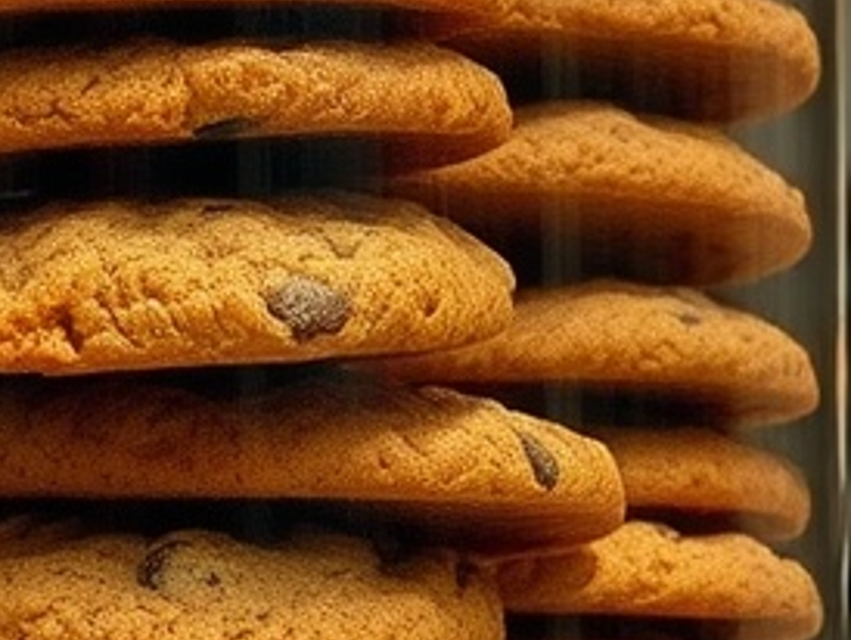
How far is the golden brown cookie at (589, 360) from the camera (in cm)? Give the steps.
Edges: (408, 368), (813, 410)
True span ≈ 5.0 cm
Span in pixels = √((813 - 408)² + (410 - 368)²) = 407 px
Focal length ≈ 6860 px
Distance from the camera = focal length · true span / span in pixels = 6860 · 5.0 / 407 = 84.3 cm
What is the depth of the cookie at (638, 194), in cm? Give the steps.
Edges: (435, 175), (802, 260)
True span ≈ 4.6 cm
Span in pixels = √((802 - 435)² + (260 - 175)²) = 377 px
Distance from the camera = focal length · true span / span in pixels = 6860 · 4.6 / 377 = 83.7 cm
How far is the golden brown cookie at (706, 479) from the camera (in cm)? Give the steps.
Edges: (614, 460), (810, 498)
True span ≈ 2.5 cm
Span in pixels = √((810 - 614)² + (498 - 460)²) = 200 px
Distance from the camera = focal length · true span / span in pixels = 6860 · 2.5 / 200 = 85.8 cm
